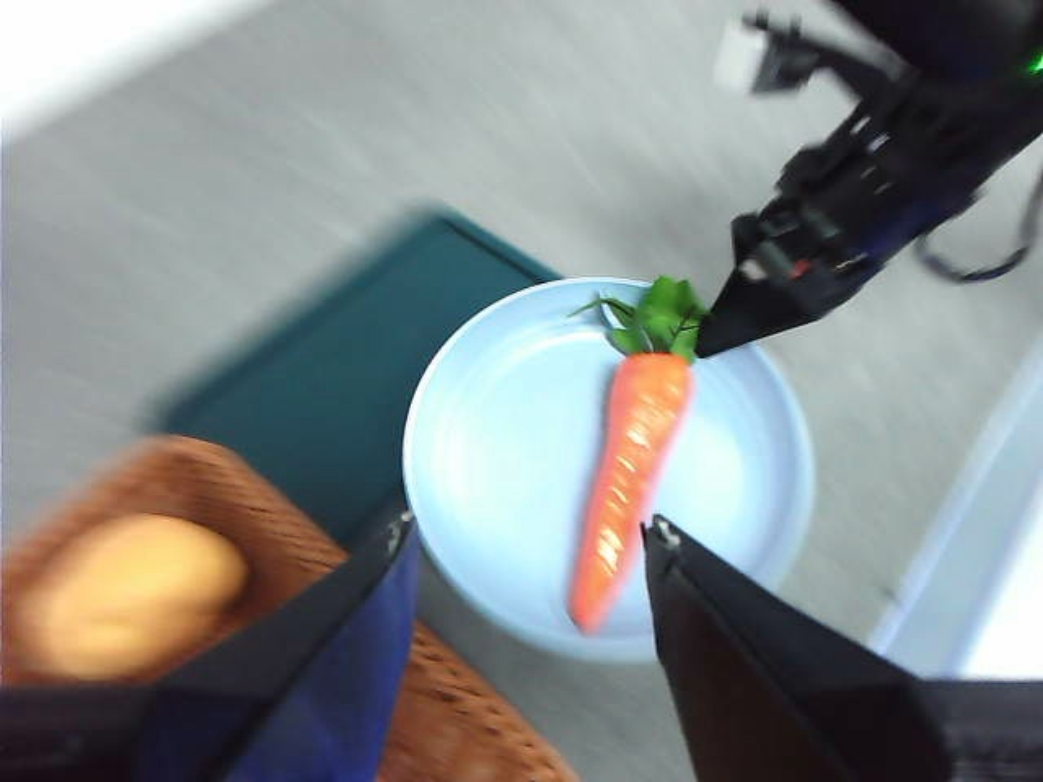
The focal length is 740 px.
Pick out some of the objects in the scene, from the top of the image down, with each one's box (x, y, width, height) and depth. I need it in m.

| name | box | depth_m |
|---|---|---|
| dark green tray | [160, 213, 397, 333] | 0.478 |
| orange carrot | [569, 277, 137, 357] | 0.370 |
| light blue plate | [404, 279, 409, 382] | 0.386 |
| brown wicker basket | [0, 437, 577, 345] | 0.335 |
| yellow potato | [20, 515, 228, 164] | 0.340 |

